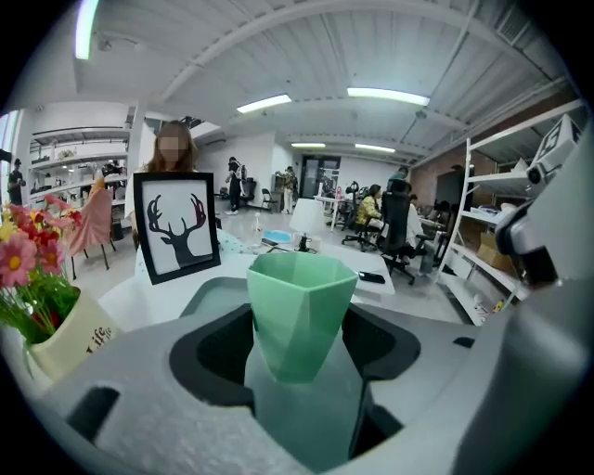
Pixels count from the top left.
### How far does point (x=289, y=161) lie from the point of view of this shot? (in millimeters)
4854 millimeters

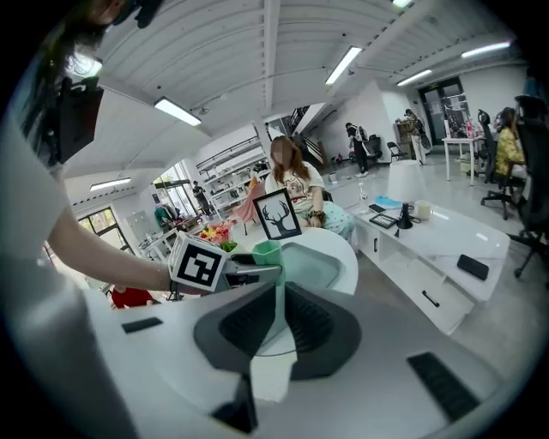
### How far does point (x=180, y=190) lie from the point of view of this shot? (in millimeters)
4204 millimeters

